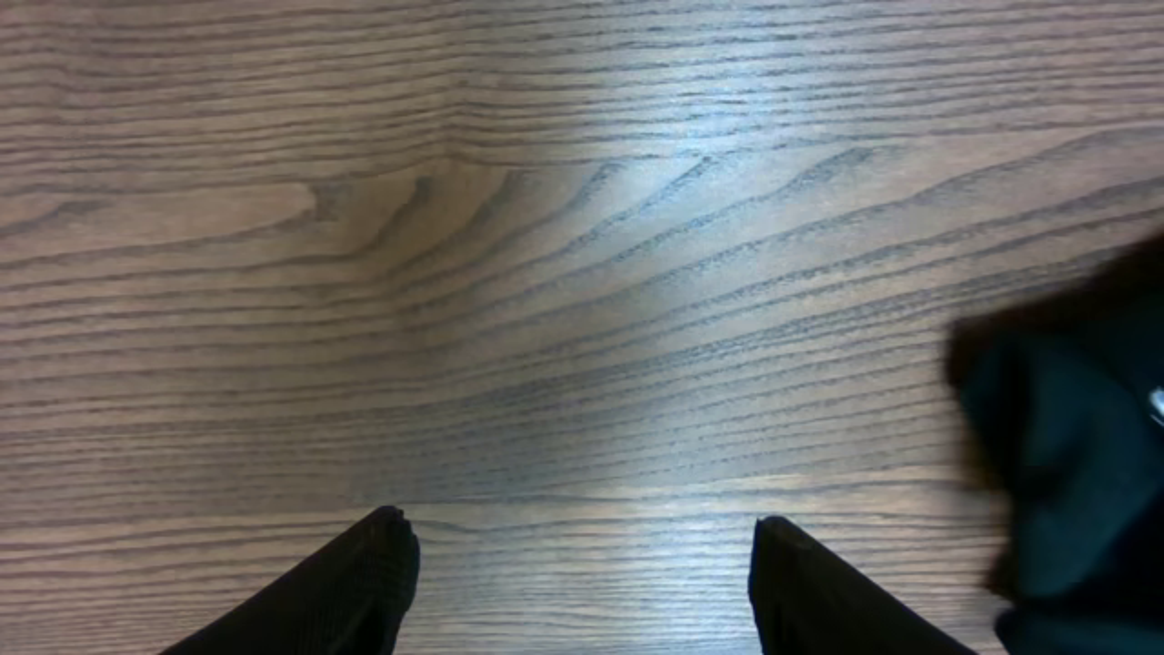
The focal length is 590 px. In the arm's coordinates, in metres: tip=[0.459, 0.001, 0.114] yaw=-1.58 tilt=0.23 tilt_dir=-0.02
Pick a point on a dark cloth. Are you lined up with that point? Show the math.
Dark cloth: pixel (1061, 384)
Going straight down, the gripper lands at: (580, 347)
Offset right in the picture ~ 0.168 m
Offset up in the picture ~ -0.008 m
Picture right, in the arm's axes = (cos(yaw), sin(yaw)) = (cos(-1.58), sin(-1.58)) = (-0.009, -1.000)
Picture up, in the arm's axes = (-sin(yaw), cos(yaw)) = (1.000, -0.009)
Move = offset right * picture right + offset up * picture up = 0.168 * (-0.009, -1.000) + (-0.008) * (1.000, -0.009) = (-0.010, -0.168) m
Goal = tip + move = (0.459, 0.001) + (-0.010, -0.168) = (0.449, -0.167) m
Length of the move = sqrt((-0.010)**2 + (-0.168)**2) = 0.168 m
Lined up (within 0.02 m)? 0.168 >= 0.02, so no
